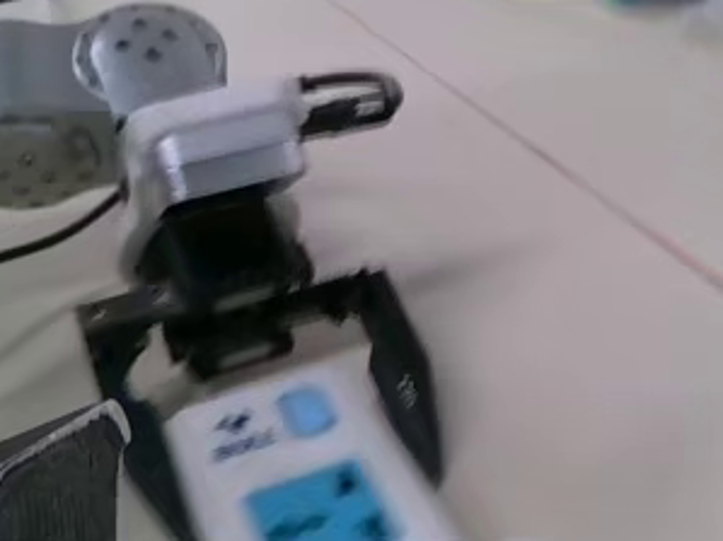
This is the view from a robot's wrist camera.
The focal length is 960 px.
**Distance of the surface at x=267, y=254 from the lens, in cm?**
30.2 cm

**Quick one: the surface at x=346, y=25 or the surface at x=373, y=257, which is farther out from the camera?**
the surface at x=346, y=25

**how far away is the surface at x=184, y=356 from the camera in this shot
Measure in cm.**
31.5 cm

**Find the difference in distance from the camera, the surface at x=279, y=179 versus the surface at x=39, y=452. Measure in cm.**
19.4 cm

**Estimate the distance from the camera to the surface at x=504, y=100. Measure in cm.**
49.0 cm

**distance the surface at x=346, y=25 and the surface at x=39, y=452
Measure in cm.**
54.8 cm

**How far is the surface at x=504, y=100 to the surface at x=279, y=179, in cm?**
24.0 cm

